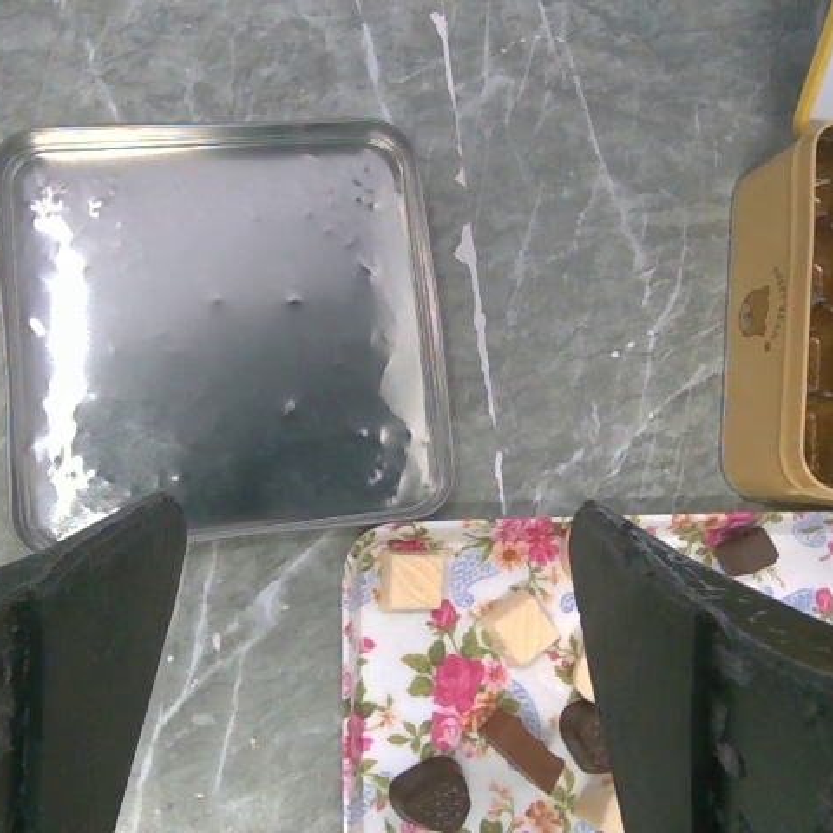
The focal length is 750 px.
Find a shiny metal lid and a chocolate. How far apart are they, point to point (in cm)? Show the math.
Shiny metal lid: at (224, 339), depth ~ 33.4 cm
Chocolate: at (429, 788), depth ~ 32.3 cm
Gap across the image ~ 21.6 cm
Depth gap = 33.4 - 32.3 = 1.1 cm
Distance = sqrt(gap across the image**2 + depth gap**2) = sqrt(21.6**2 + 1.1**2) = 21.6 cm
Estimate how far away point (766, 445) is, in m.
0.35
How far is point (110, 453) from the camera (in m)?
0.32
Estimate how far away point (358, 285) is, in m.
0.35
